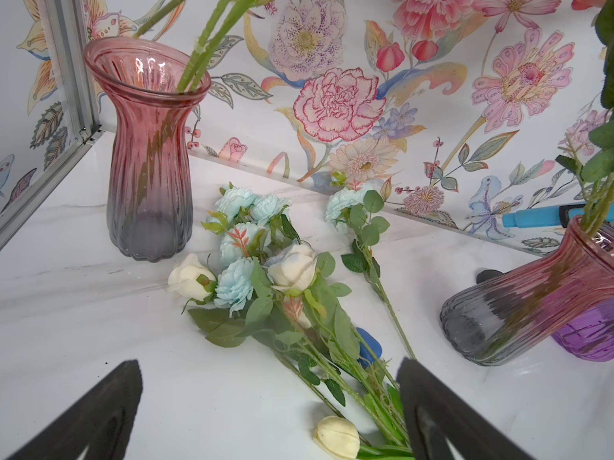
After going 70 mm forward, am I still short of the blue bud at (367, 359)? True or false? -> True
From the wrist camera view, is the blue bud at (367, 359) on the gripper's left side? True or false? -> False
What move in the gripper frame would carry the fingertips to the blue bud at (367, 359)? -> Right by 115 mm, down by 186 mm and forward by 152 mm
